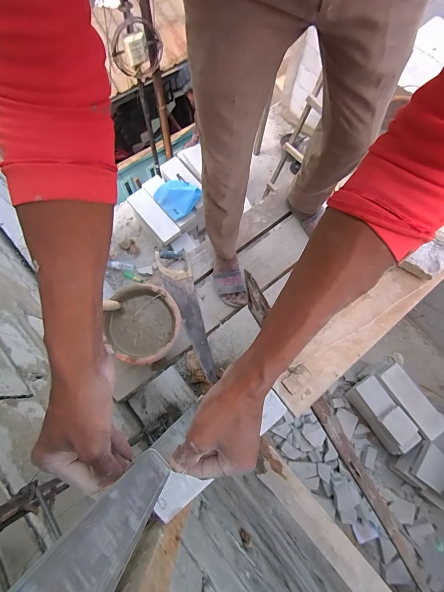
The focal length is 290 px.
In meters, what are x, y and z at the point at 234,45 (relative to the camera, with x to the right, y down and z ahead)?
(0.021, -0.407, 0.477)

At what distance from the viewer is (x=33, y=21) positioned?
0.623ft

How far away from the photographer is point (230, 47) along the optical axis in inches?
18.83

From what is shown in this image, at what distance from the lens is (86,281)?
0.288 metres

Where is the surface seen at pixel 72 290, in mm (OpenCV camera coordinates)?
(-143, -5, 280)

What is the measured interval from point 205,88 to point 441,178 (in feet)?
1.528

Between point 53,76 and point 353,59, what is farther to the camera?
point 353,59

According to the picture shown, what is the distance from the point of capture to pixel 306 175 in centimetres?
90.5

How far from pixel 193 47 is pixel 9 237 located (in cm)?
120.5

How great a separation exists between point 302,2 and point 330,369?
58.0 centimetres

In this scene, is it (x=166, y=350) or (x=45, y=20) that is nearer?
(x=45, y=20)

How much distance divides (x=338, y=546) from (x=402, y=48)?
133.4cm

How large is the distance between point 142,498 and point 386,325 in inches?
20.63

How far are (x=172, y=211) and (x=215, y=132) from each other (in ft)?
7.578

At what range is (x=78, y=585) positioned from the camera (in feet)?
0.422

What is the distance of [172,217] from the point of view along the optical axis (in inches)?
111.33

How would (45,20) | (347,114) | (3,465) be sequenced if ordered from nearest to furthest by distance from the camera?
(45,20) < (3,465) < (347,114)

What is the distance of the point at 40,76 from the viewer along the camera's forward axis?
0.220m

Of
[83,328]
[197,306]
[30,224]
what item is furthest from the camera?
[197,306]

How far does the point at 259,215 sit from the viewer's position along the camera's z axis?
3.985 ft

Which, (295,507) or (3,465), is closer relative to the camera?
(3,465)

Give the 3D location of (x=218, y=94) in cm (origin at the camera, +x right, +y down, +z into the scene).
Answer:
(-0.7, -36.3, 52.9)

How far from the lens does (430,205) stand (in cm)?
22.5
